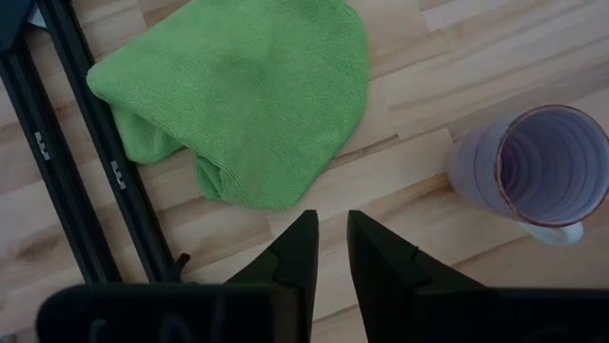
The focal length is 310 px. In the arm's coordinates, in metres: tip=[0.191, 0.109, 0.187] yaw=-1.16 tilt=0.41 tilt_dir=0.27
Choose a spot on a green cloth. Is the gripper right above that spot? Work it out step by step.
Green cloth: at (238, 82)
Spot straight below the gripper: (305, 204)
Error right in the picture ≈ -0.062 m
Error up in the picture ≈ 0.112 m
Picture right, in the arm's axes = (cos(yaw), sin(yaw)) = (cos(-1.16), sin(-1.16)) = (0.399, -0.917)
Picture up, in the arm's axes = (-sin(yaw), cos(yaw)) = (0.917, 0.399)
Move = error right * picture right + error up * picture up = -0.062 * (0.399, -0.917) + 0.112 * (0.917, 0.399) = (0.078, 0.102) m
New position = tip + move = (0.191, 0.109) + (0.078, 0.102) = (0.269, 0.211) m
Distance to move = sqrt(0.078^2 + 0.102^2) = 0.128 m
Lined up (within 0.02 m)? 0.128 >= 0.02, so no
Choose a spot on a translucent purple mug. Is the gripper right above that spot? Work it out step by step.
Translucent purple mug: at (529, 162)
Spot straight below the gripper: (305, 204)
Error right in the picture ≈ 0.200 m
Error up in the picture ≈ 0.039 m
Picture right, in the arm's axes = (cos(yaw), sin(yaw)) = (cos(-1.16), sin(-1.16)) = (0.399, -0.917)
Picture up, in the arm's axes = (-sin(yaw), cos(yaw)) = (0.917, 0.399)
Move = error right * picture right + error up * picture up = 0.200 * (0.399, -0.917) + 0.039 * (0.917, 0.399) = (0.116, -0.168) m
New position = tip + move = (0.191, 0.109) + (0.116, -0.168) = (0.307, -0.059) m
Distance to move = sqrt(0.116^2 + (-0.168)^2) = 0.204 m
Lined up (within 0.02 m)? 0.204 >= 0.02, so no
